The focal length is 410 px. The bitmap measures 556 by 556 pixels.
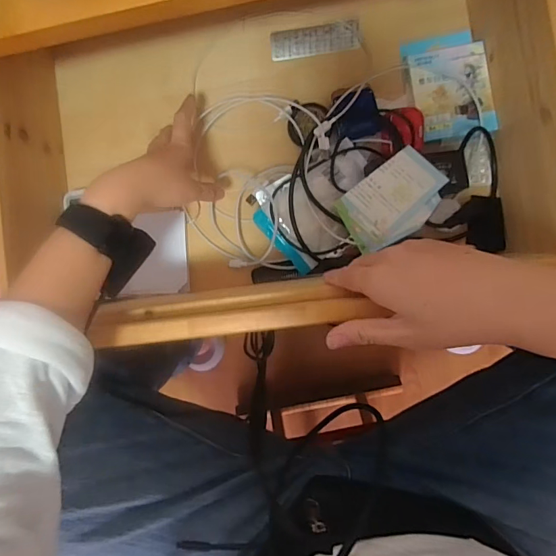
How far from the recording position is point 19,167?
0.429 metres

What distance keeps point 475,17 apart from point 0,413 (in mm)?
625

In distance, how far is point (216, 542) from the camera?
429 mm

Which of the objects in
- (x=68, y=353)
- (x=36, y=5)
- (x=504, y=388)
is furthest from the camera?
(x=504, y=388)

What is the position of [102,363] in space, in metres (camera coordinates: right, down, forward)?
(-0.169, 0.079, 0.387)

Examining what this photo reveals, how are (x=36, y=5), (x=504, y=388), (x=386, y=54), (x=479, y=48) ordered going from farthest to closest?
(x=386, y=54), (x=479, y=48), (x=504, y=388), (x=36, y=5)

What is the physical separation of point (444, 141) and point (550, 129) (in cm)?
11.2

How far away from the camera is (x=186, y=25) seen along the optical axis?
0.501 metres

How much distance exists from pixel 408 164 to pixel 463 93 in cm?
12.4

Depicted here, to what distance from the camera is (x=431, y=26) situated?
20.34 inches

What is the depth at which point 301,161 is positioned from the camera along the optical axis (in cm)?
47.5

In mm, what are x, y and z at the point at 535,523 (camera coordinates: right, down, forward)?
(213, 202, 395)

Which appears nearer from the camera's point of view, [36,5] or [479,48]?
[36,5]

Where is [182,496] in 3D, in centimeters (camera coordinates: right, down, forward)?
(-9.4, 20.4, 40.7)

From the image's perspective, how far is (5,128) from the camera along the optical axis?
0.410 meters

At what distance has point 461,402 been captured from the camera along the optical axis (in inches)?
17.49

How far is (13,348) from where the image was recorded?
10.27 inches

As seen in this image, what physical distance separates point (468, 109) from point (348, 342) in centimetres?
32.5

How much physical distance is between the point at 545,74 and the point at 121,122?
1.600 ft

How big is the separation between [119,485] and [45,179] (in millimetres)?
355

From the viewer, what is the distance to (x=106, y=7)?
32.8cm

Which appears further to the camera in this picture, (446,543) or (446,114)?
(446,114)

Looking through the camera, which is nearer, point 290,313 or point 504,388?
point 290,313
